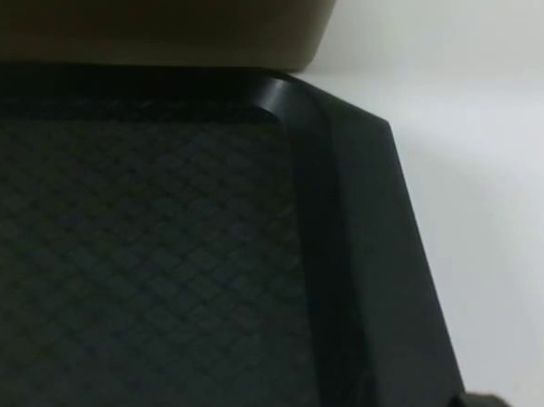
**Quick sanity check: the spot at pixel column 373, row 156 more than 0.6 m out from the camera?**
no

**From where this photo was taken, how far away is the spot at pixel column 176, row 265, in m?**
0.303 m

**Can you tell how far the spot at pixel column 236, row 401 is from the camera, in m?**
0.258 m

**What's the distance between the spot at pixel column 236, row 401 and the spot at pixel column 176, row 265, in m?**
0.064 m

